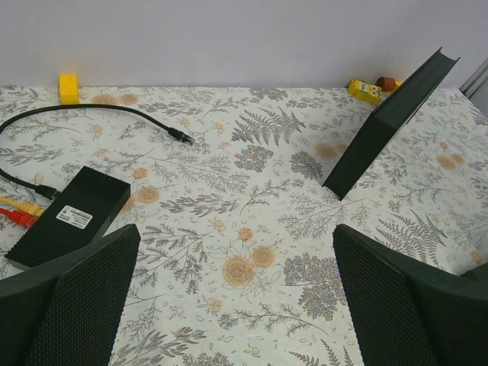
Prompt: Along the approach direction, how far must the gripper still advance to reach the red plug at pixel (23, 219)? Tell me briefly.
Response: Approximately 5.1 inches.

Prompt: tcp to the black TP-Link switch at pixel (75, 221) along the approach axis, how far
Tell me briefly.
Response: Around 5.1 inches to go.

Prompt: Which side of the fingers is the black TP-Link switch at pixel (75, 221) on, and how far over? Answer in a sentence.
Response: It's 7.5 inches left.

